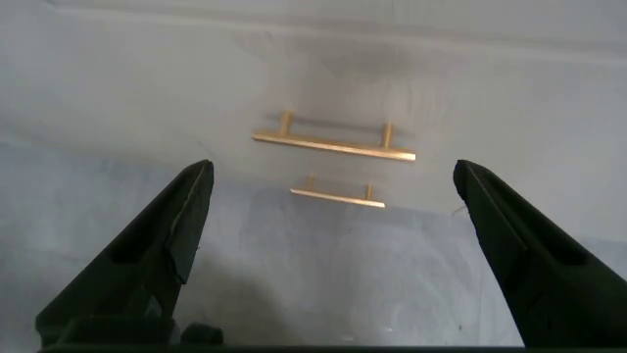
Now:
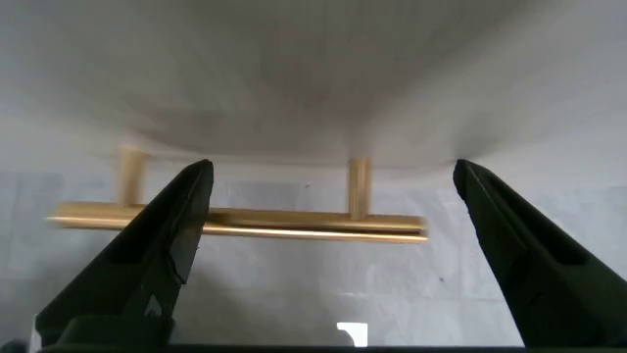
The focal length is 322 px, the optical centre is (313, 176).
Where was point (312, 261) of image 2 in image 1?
[347, 291]
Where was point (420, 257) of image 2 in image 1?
[442, 303]
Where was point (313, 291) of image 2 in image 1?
[344, 318]
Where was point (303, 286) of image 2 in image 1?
[336, 312]
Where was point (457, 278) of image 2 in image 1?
[474, 329]
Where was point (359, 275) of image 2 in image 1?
[385, 310]
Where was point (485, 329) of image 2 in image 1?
out of view
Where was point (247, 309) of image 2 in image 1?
[288, 323]
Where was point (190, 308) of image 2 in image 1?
[243, 314]
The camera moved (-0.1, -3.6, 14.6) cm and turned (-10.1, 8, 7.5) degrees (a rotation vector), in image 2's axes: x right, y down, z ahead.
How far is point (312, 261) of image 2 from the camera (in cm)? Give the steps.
In image 1: (347, 291)
Lens distortion: small
Corrected for the turn = (347, 291) rotated by (10.1, -8, -7.5) degrees = (312, 227)
Disparity in y = 227 - 261 = -34 px
Pixels from centre = 227 - 176 = 51 px
Depth = (focal length * move down - pixels from centre * move ahead) / disparity = (322 * (-3.6) - 51 * 14.6) / (-34) = (-1159.2 - 744.6) / (-34) = -1903.8 / (-34) = 56.0 cm
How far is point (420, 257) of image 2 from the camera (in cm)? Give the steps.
In image 1: (442, 303)
Lens distortion: small
Corrected for the turn = (442, 303) rotated by (10.1, -8, -7.5) degrees = (398, 224)
Disparity in y = 224 - 257 = -33 px
Pixels from centre = 224 - 176 = 48 px
Depth = (focal length * move down - pixels from centre * move ahead) / disparity = (322 * (-3.6) - 48 * 14.6) / (-33) = (-1159.2 - 700.8) / (-33) = -1860 / (-33) = 56.4 cm
